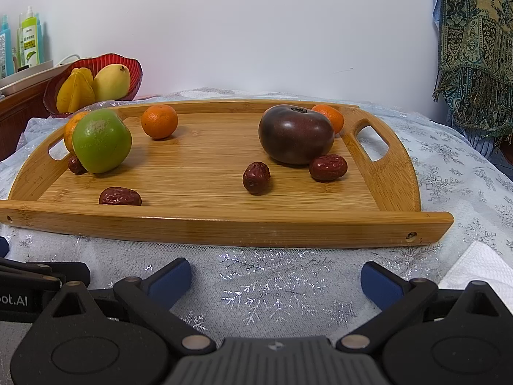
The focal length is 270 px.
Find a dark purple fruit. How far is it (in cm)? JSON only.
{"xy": [295, 135], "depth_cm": 21.2}
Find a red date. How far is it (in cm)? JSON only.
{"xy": [330, 166], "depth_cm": 20.9}
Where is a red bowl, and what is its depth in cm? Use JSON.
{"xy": [96, 64], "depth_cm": 46.8}
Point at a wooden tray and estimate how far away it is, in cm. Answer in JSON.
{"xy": [187, 177], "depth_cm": 21.8}
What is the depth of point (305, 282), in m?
0.15
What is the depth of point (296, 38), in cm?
56.7
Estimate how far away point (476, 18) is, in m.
0.39
